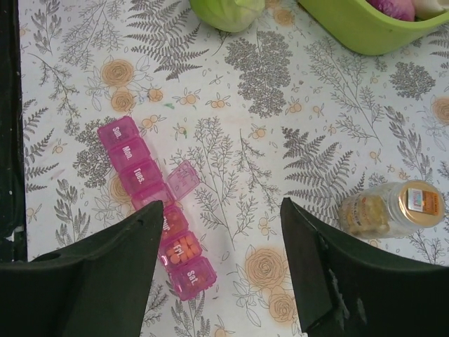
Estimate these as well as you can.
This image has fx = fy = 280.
### lateral offset of the lid near 421,201 from the gripper fingers?
right: 15.9 cm

### Find the distance between the lid near 421,201 and the camera.
21.8 cm

### Determine the left-right offset of the organiser near 192,275 from the fingertips.
left: 2.9 cm

### In the direction the gripper is pointing, how far off is the organiser near 192,275?
1.0 cm

